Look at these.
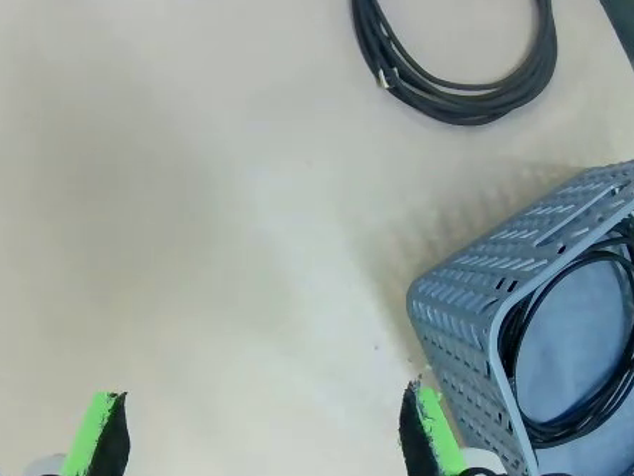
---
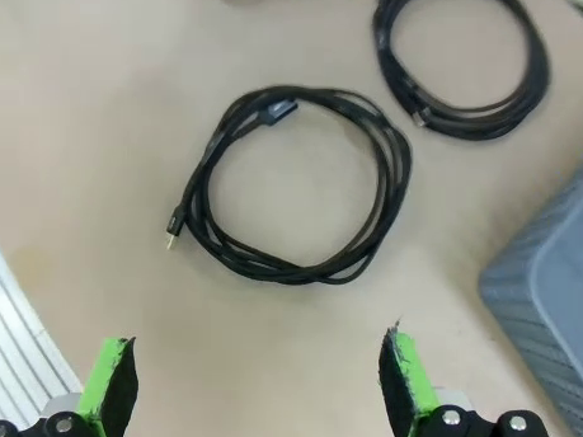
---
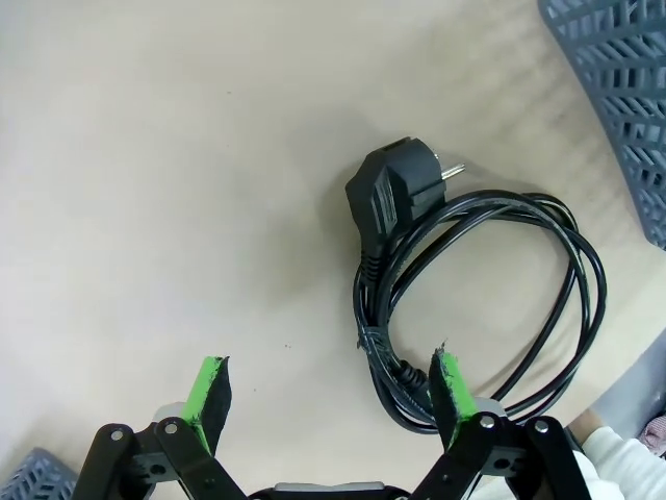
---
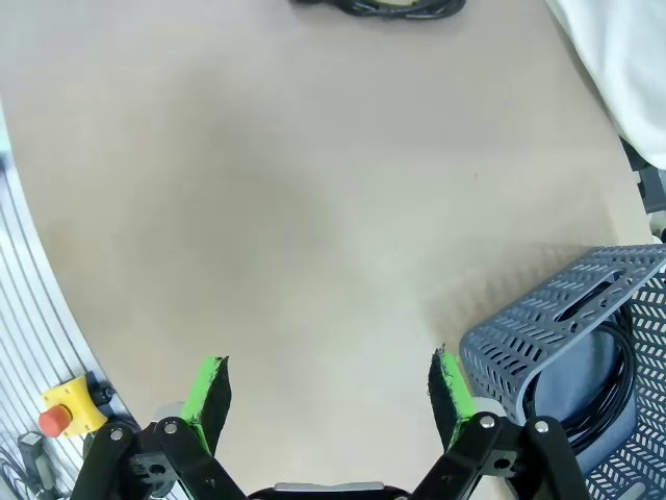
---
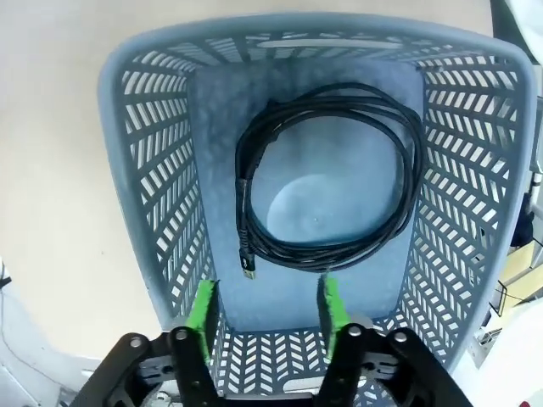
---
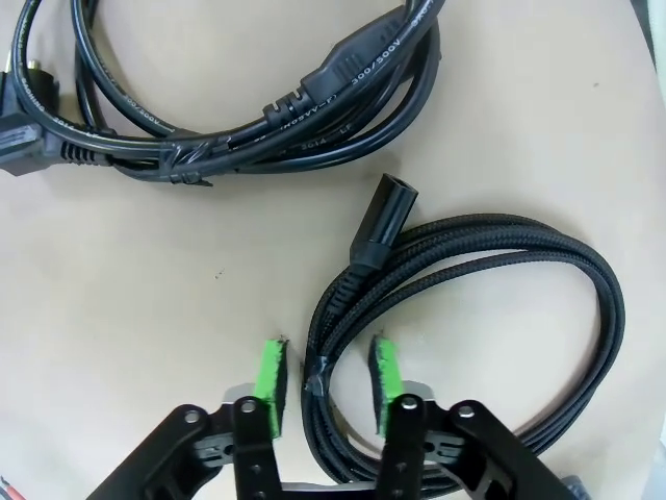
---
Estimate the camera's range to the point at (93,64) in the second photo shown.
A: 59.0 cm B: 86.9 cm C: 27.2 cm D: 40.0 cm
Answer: D
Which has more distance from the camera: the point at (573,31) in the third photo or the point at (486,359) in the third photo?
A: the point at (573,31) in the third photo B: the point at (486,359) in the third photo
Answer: B
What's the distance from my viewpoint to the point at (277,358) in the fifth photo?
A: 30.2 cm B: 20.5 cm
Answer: A
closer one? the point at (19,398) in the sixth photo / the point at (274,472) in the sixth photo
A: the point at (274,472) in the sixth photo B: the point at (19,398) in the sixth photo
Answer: A
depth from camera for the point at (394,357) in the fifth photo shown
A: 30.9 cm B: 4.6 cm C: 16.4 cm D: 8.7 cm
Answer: D
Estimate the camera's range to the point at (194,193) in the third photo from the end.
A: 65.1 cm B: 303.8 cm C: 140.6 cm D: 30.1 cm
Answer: D
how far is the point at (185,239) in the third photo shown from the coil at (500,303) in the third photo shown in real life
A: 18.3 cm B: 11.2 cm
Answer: A
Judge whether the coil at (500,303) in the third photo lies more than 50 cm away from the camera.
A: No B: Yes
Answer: A
